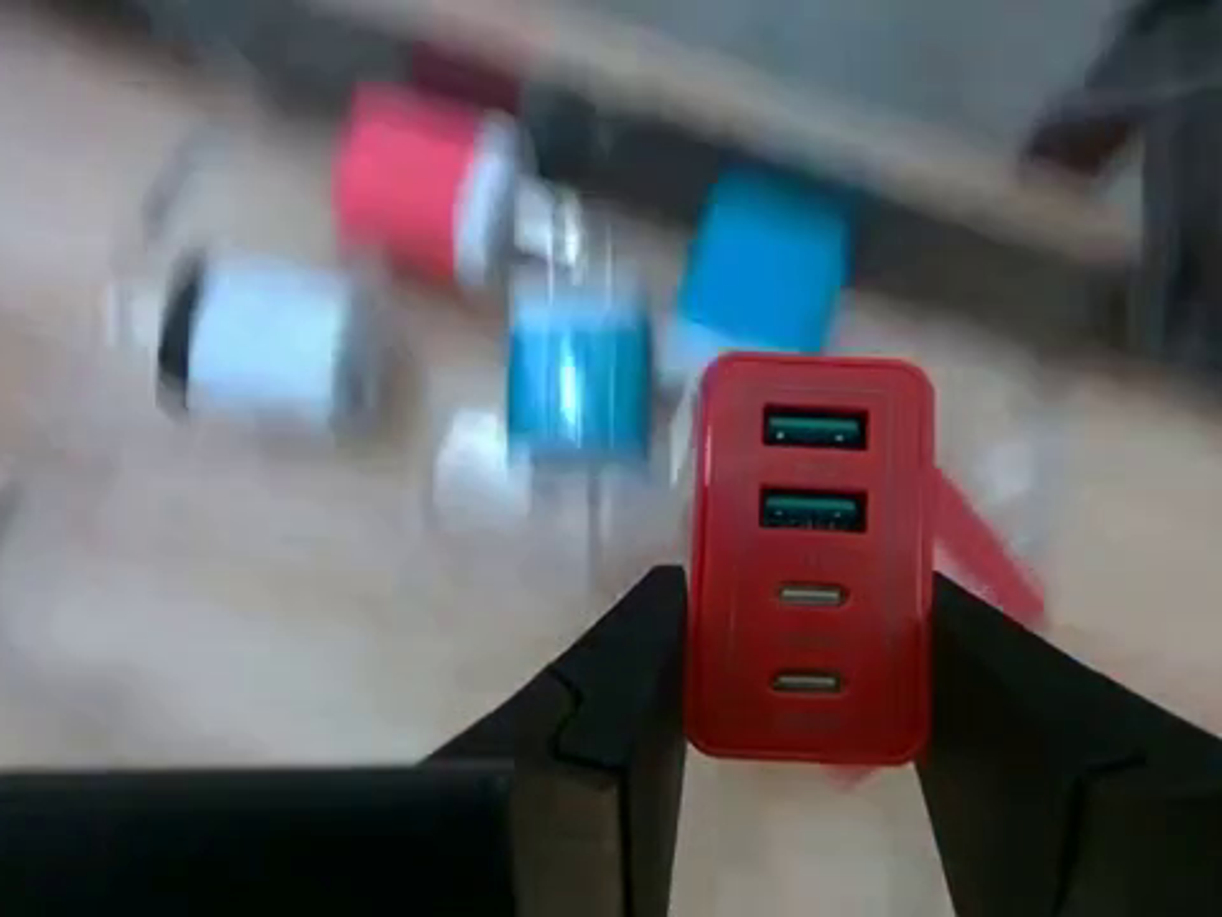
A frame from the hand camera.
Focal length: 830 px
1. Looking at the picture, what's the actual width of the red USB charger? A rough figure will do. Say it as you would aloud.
Three centimetres
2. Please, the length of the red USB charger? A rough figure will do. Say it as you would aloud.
Four centimetres
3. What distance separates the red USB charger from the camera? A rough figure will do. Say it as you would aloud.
Nine centimetres
